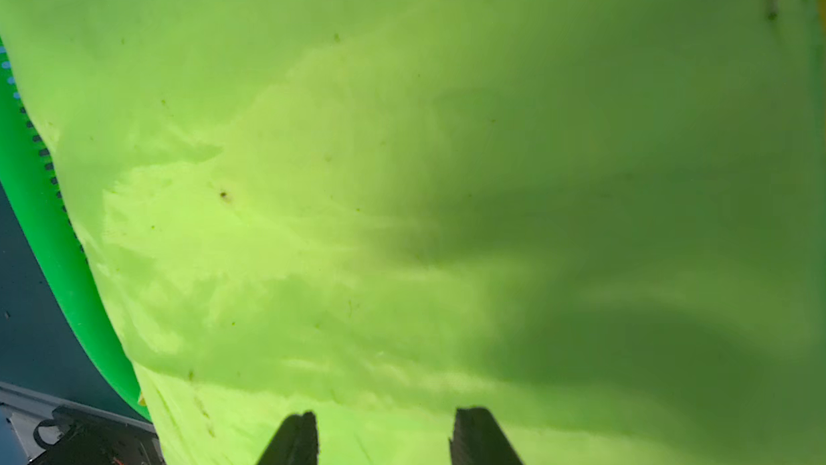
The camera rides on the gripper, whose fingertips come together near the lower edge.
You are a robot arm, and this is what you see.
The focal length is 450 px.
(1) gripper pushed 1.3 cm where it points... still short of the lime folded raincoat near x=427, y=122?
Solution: Yes.
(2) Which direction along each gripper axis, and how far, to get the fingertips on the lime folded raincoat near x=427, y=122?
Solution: Right by 0.6 cm, then up by 5.9 cm, then forward by 3.0 cm.
